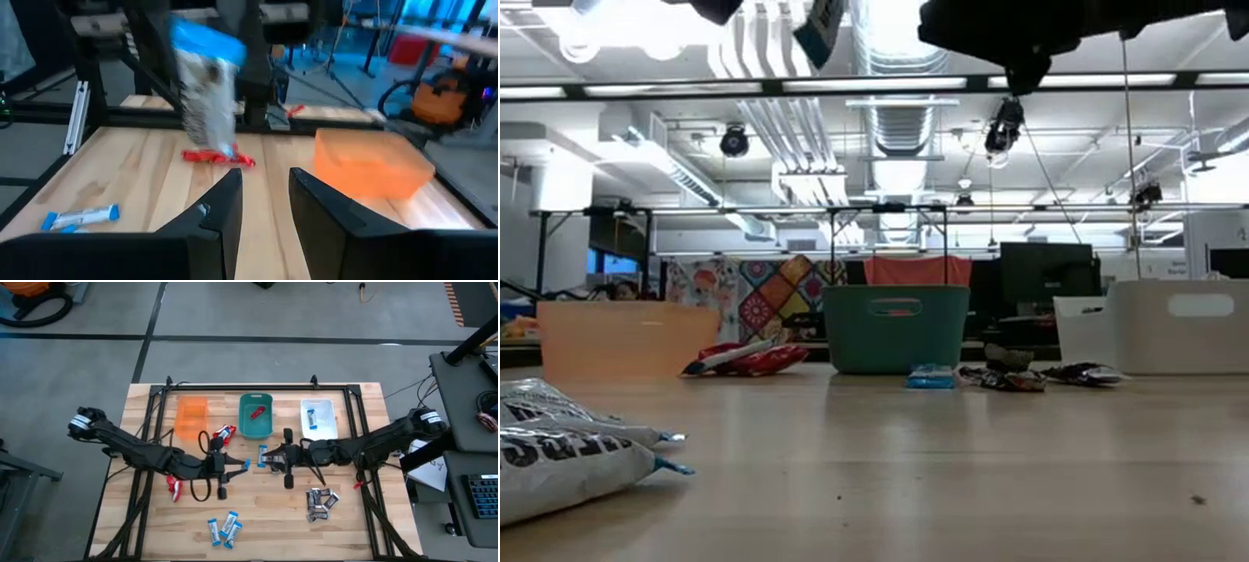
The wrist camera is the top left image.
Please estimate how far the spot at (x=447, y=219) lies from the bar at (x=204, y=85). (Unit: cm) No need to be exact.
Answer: roughly 49 centimetres
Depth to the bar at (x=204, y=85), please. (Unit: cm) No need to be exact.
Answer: roughly 12 centimetres
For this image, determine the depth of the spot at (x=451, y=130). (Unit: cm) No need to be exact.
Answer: roughly 255 centimetres
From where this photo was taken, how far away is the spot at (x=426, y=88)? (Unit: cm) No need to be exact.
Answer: roughly 256 centimetres
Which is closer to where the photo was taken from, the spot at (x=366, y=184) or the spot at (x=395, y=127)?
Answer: the spot at (x=366, y=184)
